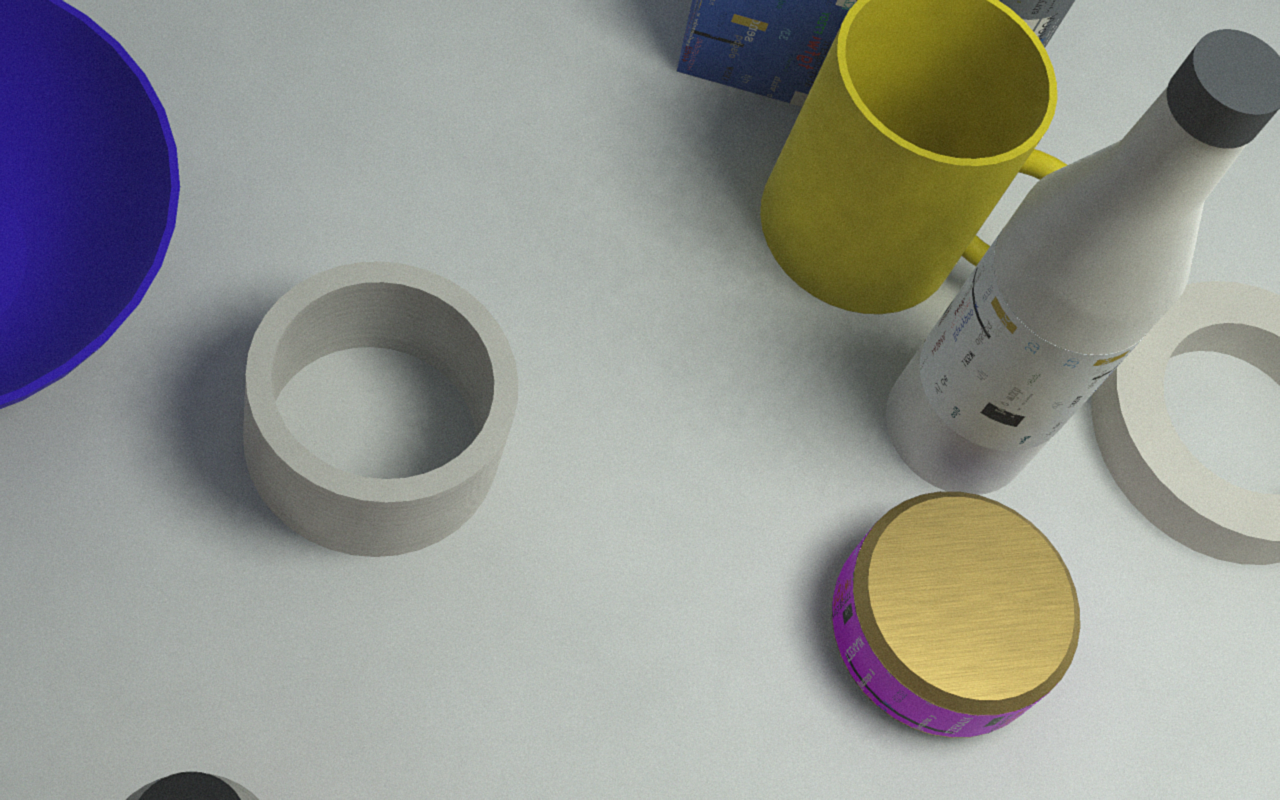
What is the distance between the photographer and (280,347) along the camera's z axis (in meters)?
0.646

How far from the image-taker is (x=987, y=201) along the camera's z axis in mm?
691

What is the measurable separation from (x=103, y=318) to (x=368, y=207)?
0.122 meters

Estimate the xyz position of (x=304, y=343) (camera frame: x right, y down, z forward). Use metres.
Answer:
(-0.120, -0.020, 0.671)

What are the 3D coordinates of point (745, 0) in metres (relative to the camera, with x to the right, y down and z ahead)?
(0.042, -0.158, 0.740)

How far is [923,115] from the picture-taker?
29.88 inches

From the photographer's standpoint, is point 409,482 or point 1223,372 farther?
point 1223,372

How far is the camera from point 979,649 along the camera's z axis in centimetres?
65.3

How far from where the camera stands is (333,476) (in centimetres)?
61.9

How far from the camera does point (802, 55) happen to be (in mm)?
762

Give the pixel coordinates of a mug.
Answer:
(888, 192)

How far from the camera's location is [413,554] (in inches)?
26.14

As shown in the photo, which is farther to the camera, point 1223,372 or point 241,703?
point 1223,372

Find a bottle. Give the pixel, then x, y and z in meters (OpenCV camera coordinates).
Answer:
(1078,276), at (0.140, -0.039, 0.594)

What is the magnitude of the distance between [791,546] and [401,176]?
21.1 centimetres

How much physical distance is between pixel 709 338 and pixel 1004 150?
0.135m

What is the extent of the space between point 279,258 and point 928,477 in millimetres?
261

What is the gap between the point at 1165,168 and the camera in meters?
0.557

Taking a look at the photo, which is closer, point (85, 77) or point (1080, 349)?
point (1080, 349)
